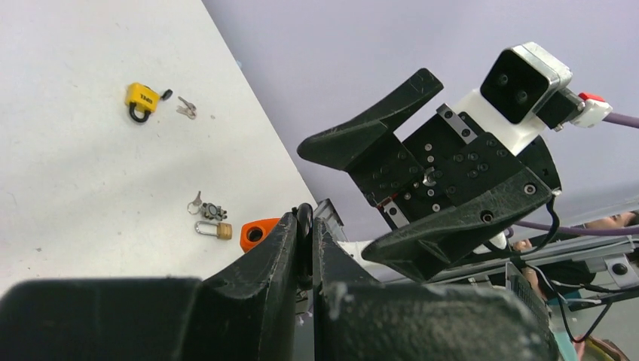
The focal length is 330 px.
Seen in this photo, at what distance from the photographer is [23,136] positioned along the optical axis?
42.6 cm

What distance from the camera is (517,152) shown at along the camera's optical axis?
0.232 m

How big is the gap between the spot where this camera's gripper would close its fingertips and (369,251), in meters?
0.045

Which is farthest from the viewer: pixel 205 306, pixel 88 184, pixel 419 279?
pixel 88 184

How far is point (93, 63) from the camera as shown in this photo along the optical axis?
1.760ft

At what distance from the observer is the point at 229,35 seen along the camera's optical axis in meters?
0.872

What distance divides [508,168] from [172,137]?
0.565 m

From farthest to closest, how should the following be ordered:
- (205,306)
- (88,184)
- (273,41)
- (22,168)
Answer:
(273,41) → (88,184) → (22,168) → (205,306)

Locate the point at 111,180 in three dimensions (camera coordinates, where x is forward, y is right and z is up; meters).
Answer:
(0.493, -0.315, 0.006)

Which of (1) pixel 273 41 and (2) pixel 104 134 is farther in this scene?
(1) pixel 273 41

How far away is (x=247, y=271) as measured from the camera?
0.271ft

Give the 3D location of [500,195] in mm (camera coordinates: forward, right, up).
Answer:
(199, 113, -7)

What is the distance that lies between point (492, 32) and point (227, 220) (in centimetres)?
65.0

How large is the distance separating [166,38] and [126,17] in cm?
7.9

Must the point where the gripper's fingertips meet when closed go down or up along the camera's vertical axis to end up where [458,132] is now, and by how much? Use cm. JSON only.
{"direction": "up", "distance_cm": 5.5}

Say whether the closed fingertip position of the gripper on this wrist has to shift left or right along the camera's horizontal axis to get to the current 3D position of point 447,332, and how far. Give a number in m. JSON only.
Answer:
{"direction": "right", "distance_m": 0.017}

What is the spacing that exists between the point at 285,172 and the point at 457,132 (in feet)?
2.058

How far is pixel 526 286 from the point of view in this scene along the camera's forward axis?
719mm

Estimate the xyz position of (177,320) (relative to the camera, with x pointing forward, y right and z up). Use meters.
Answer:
(0.032, -0.014, -0.013)

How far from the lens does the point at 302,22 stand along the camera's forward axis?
0.787m

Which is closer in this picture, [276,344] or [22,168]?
[276,344]

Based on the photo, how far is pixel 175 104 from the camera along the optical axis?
0.641 metres

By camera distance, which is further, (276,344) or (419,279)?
(419,279)

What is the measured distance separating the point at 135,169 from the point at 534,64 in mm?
546

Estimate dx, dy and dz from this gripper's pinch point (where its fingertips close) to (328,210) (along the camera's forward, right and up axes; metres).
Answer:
(0.785, 0.037, -0.059)

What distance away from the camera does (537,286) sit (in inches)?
29.22

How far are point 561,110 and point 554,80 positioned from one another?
0.87 inches
